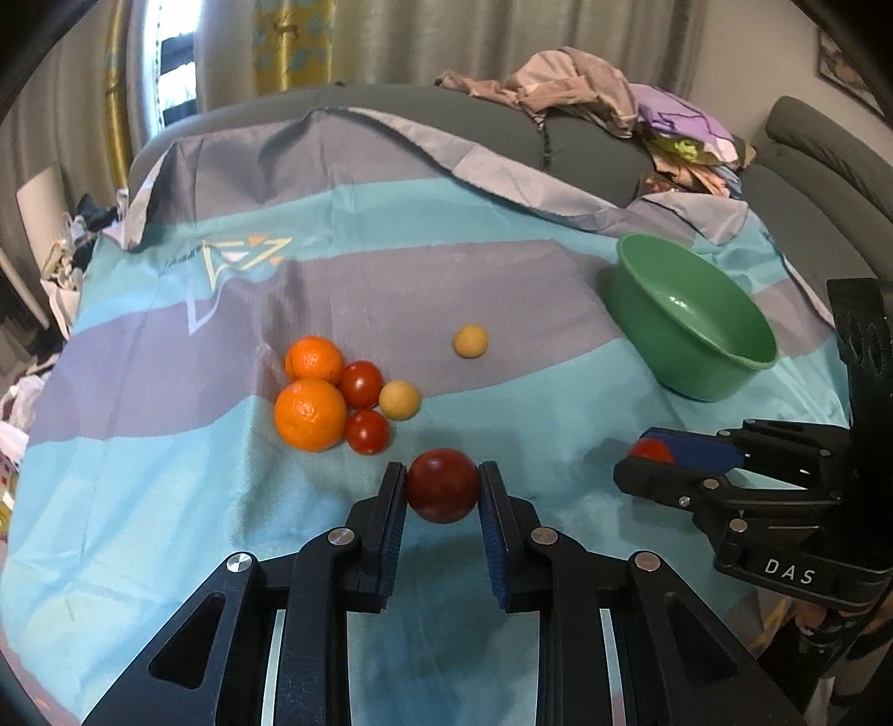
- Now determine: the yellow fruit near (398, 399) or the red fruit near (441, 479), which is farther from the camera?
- the yellow fruit
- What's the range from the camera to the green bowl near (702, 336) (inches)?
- 8.0 inches
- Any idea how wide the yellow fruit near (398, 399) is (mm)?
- 27 millimeters
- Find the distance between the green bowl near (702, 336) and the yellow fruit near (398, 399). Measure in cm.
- 22.7 centimeters
